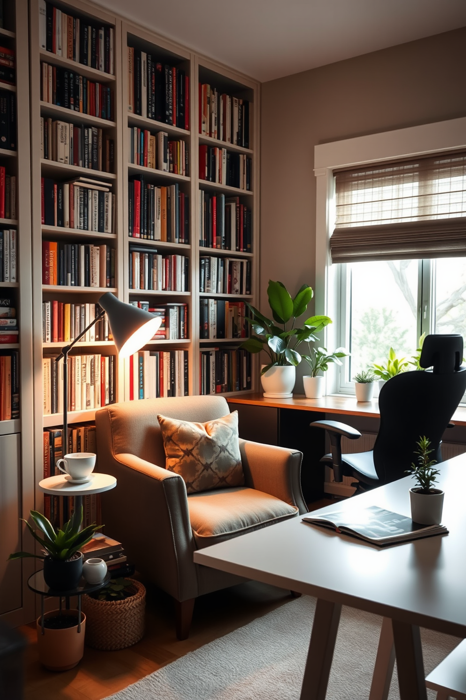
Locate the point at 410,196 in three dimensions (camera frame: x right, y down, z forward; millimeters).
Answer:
(1060, -915, 3756)

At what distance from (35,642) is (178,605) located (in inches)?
24.5

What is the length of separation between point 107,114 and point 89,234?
2.11ft

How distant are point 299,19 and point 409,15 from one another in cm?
57

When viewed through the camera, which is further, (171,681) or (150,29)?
(150,29)

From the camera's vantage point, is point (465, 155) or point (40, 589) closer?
point (40, 589)

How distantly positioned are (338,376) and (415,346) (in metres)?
0.56

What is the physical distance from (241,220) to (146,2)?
1.41 meters

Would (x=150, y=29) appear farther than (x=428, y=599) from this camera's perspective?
Yes

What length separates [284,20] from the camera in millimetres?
3355

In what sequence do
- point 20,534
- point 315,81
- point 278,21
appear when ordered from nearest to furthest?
1. point 20,534
2. point 278,21
3. point 315,81

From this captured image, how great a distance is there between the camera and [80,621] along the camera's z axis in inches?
93.8

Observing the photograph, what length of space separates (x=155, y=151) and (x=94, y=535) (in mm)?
2066

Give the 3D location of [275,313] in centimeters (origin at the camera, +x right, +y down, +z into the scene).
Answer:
(27, -23, 397)

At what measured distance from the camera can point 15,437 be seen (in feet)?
9.04

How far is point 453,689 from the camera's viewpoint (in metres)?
1.44

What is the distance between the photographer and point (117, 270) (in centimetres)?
325

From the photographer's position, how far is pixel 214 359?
392 cm

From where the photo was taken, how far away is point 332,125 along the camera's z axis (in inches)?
156

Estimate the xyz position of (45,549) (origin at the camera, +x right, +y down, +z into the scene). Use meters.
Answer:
(-0.81, 0.86, 2.72)

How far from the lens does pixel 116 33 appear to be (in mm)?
3229

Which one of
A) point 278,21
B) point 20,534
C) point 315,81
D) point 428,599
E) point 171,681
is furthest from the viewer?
point 315,81

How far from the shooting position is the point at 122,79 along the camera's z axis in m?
3.26
